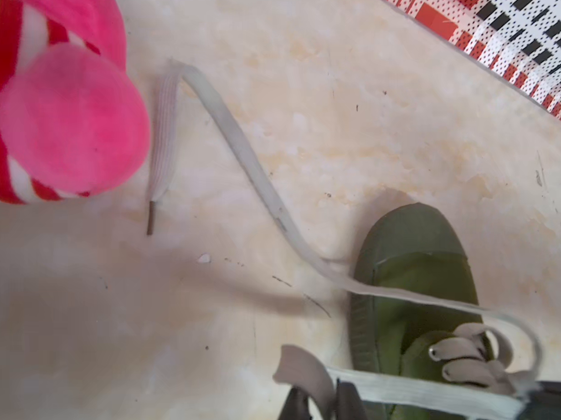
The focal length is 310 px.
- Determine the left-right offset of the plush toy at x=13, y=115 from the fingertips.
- Left by 3.5 in
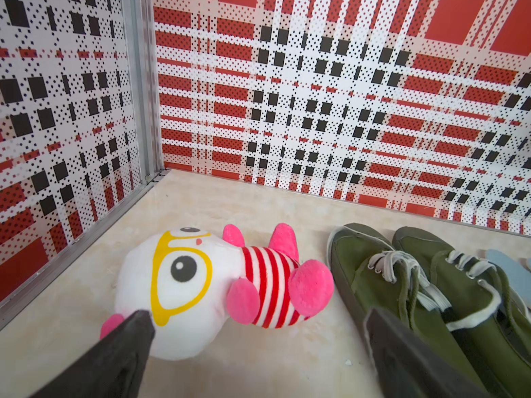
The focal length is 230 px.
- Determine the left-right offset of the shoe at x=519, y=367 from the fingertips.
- Right by 8.8 in
